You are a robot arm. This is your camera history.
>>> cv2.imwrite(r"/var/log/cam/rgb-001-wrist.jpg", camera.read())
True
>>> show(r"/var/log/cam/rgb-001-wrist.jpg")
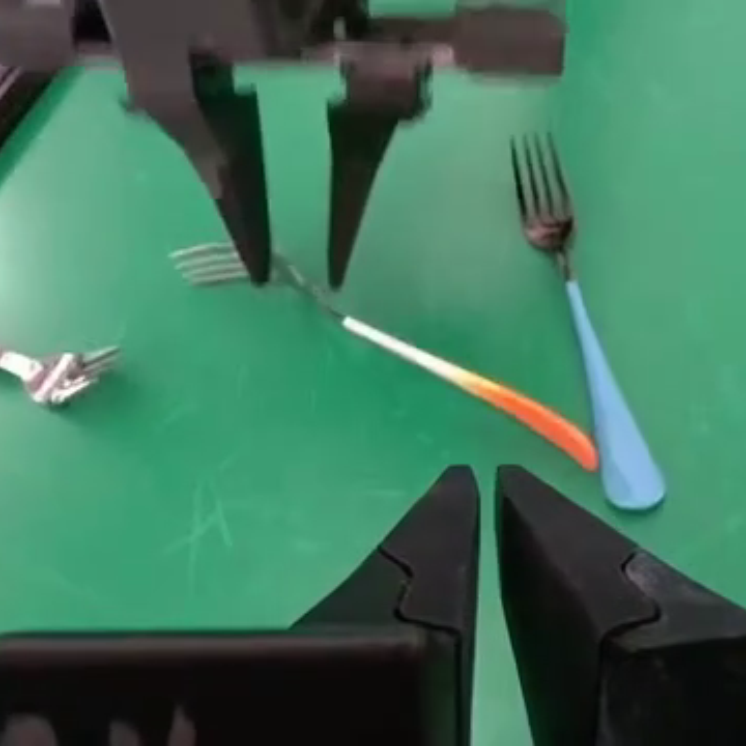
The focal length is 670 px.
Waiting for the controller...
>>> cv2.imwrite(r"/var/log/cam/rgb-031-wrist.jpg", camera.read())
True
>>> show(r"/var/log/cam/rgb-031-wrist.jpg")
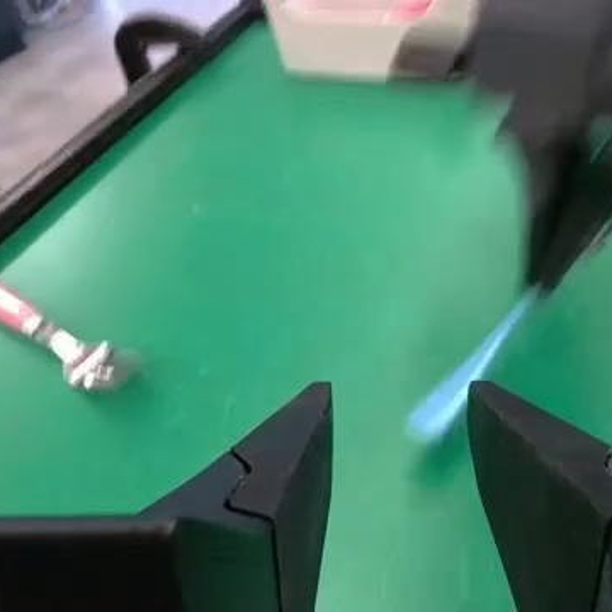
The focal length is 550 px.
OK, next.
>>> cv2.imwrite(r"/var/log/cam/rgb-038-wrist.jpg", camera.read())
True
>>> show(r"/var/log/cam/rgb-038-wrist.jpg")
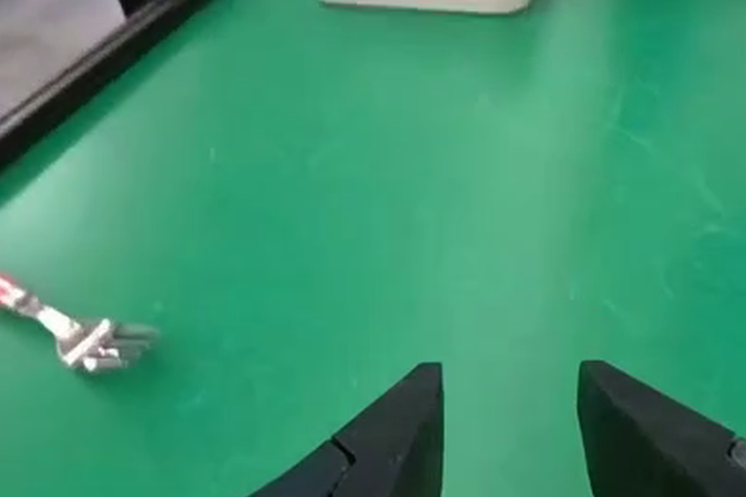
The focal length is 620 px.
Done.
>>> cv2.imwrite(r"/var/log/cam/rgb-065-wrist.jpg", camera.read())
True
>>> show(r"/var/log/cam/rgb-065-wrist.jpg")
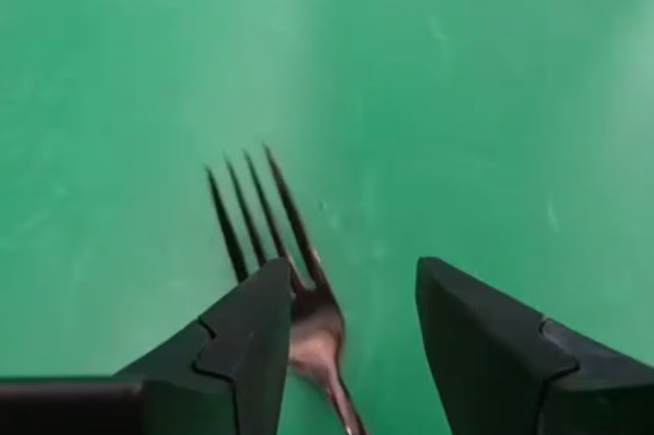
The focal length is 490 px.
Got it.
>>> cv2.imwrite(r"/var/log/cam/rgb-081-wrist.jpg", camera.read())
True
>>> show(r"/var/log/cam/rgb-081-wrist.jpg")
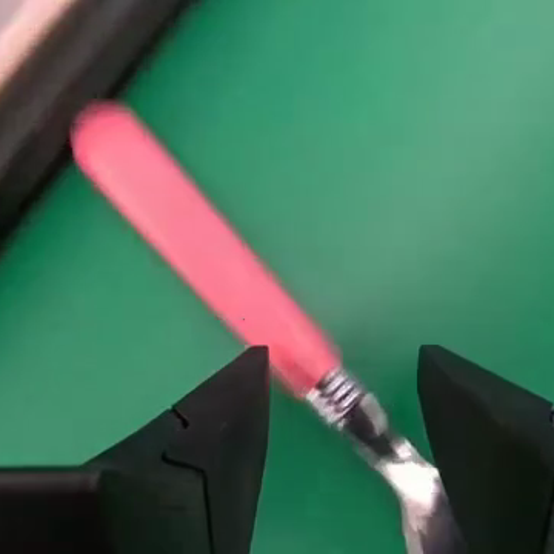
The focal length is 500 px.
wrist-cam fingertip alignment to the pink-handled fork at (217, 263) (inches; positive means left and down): [1, -1]
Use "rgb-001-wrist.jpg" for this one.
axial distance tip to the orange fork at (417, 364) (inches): 6
